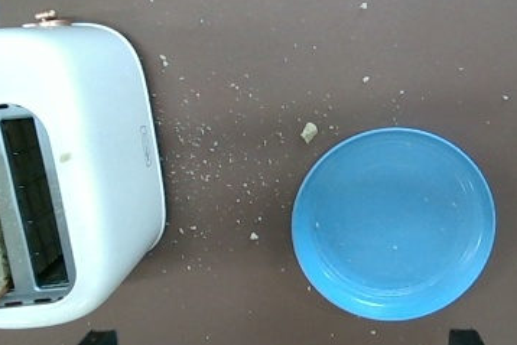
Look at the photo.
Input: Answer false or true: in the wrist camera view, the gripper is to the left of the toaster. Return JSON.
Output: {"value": "false"}
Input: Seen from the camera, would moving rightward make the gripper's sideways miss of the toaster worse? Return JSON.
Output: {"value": "yes"}
